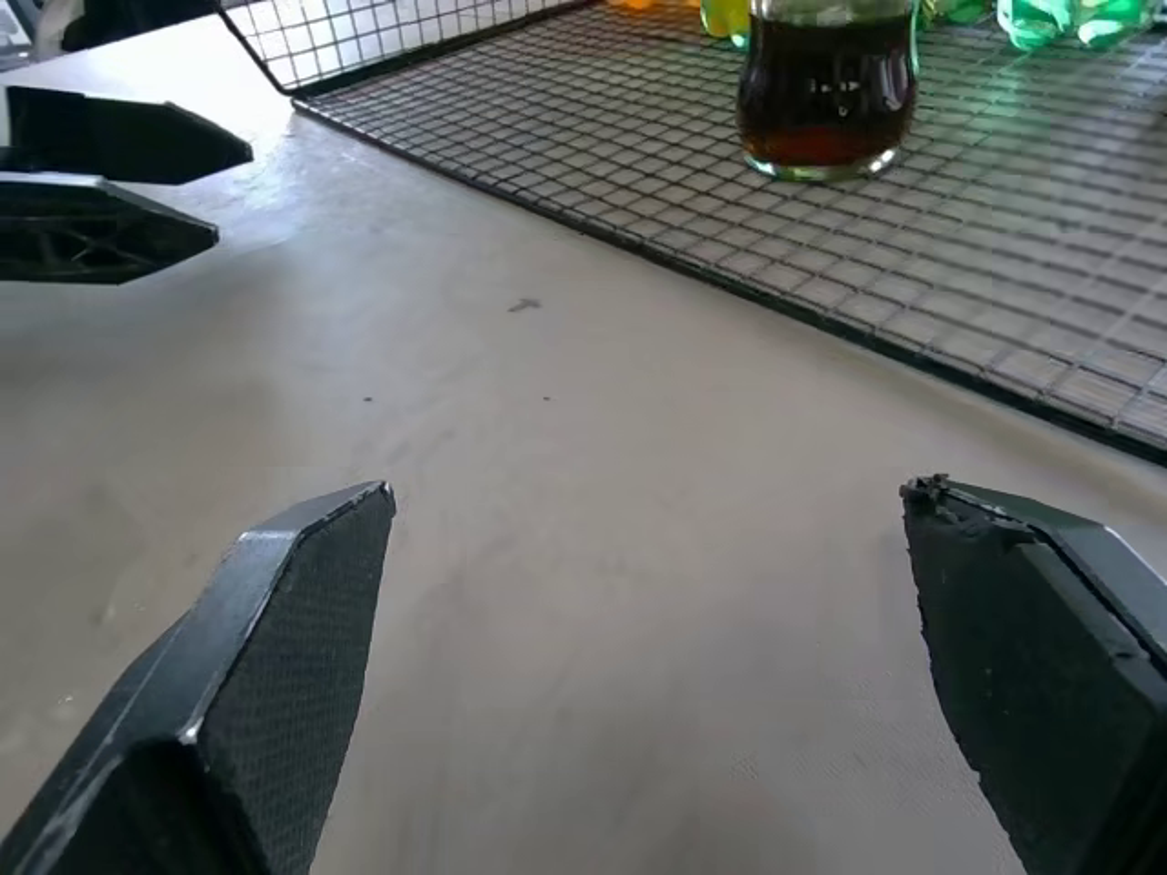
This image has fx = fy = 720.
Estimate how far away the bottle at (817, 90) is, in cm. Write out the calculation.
Actual span ~ 5.3 cm
Endpoints: (739, 90), (914, 90)
Span in pixels = 914 - 739 = 175 px
Distance = focal length * actual span / span in pixels = 720 * 5.3 / 175 = 21.8 cm
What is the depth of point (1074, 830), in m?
0.065
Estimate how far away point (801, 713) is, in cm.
10.5
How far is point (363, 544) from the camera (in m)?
0.092
